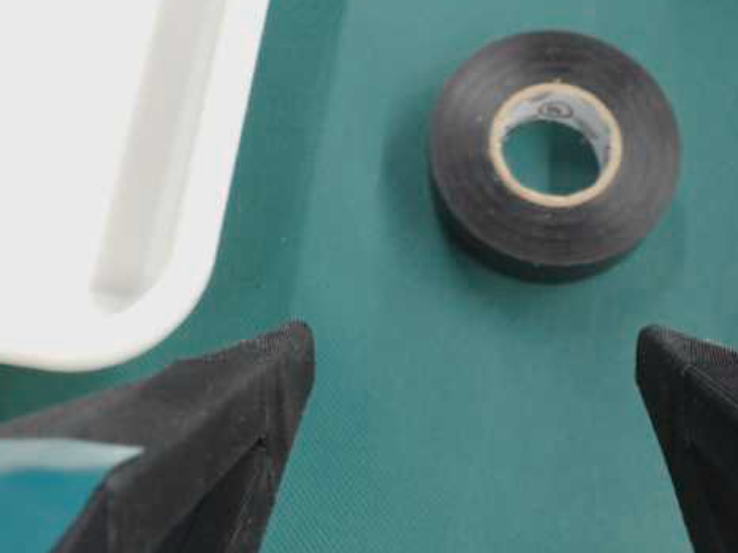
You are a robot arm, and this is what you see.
What width must the gripper clear to close on the black tape roll at x=572, y=80? 2.7 inches.
Please report the distance between the lens and the black tape roll at x=572, y=80. 11.1 inches.
